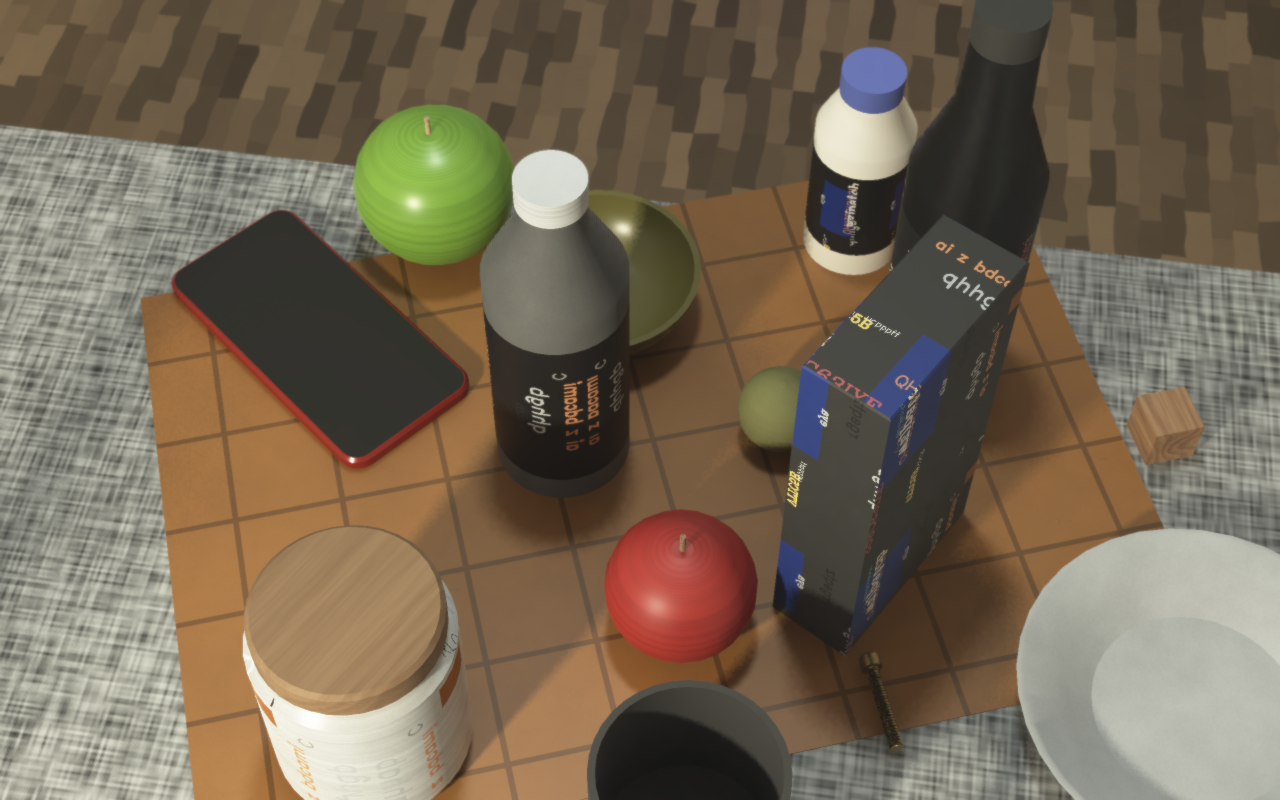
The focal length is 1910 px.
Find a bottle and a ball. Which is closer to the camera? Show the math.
Bottle: at (557, 333), depth ~ 78.2 cm
Ball: at (770, 407), depth ~ 86.9 cm
Compare the depths: 78.2 < 86.9
Closer: bottle
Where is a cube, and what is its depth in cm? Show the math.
Pixel: (1165, 425)
Edge pixels: (1130, 432), (1200, 418)
Size in pixels = sqrt((1200 - 1130)**2 + (432 - 418)**2) = 71 px
True size ~ 3.3 cm
Depth = focal length * true size / size in pixels = 1910 * 3.3 / 71 = 88.8 cm
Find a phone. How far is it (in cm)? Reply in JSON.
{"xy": [321, 338], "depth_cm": 92.6}
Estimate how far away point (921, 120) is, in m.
1.958
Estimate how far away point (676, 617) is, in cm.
79.0
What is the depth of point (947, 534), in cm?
87.3
